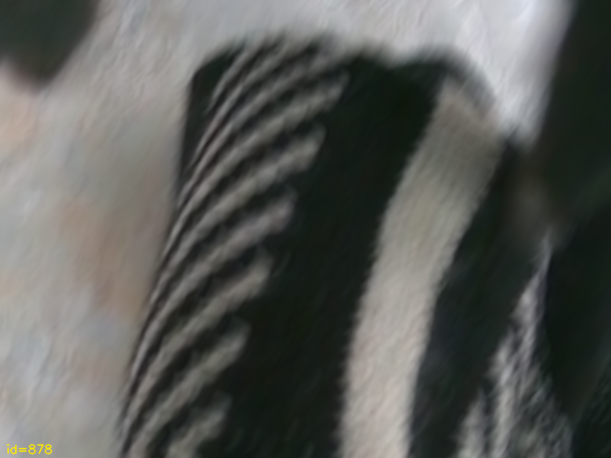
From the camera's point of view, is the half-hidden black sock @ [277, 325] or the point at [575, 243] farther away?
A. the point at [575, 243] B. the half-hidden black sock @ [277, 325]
A
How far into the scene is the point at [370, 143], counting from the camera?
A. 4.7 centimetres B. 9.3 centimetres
B
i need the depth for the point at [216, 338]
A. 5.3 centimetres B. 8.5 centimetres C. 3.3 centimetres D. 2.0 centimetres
B
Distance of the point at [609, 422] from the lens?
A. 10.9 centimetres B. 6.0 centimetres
A
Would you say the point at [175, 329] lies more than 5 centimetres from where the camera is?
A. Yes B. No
A
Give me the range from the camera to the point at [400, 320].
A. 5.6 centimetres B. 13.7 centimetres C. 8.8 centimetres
C
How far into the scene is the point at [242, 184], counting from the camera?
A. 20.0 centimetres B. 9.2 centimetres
B
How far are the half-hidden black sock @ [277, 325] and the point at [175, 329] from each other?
1.1 centimetres
